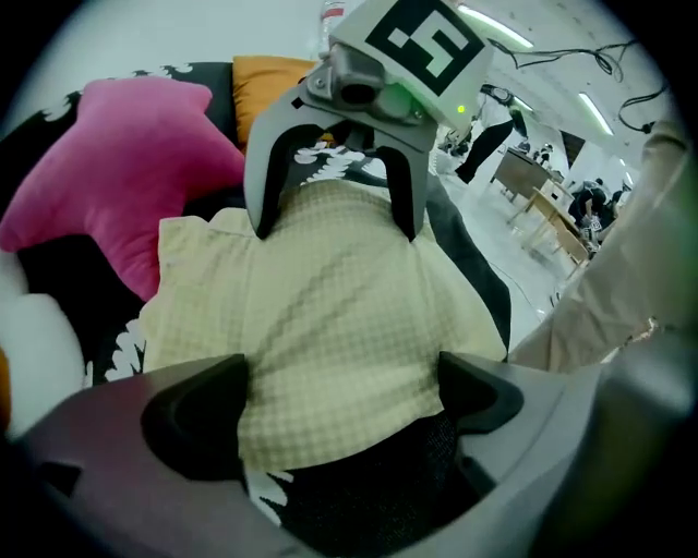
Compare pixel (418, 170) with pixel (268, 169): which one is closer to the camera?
Between pixel (268, 169) and pixel (418, 170), the nearer to the camera turns out to be pixel (268, 169).
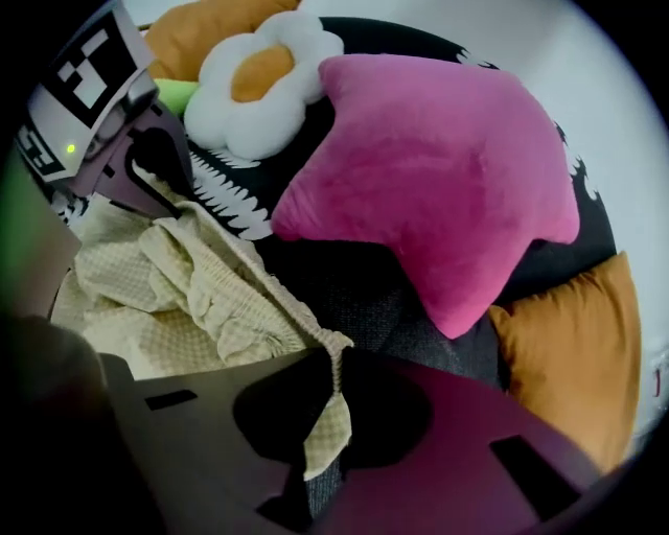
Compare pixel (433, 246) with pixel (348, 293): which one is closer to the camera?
Between pixel (348, 293) and pixel (433, 246), the nearer to the camera turns out to be pixel (433, 246).
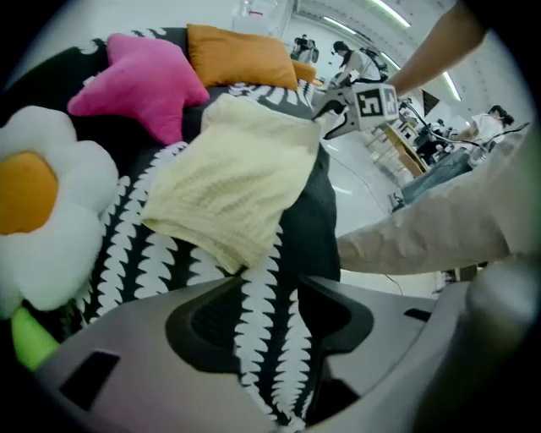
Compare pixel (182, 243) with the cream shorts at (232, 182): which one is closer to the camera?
Between the cream shorts at (232, 182) and pixel (182, 243), the nearer to the camera turns out to be pixel (182, 243).
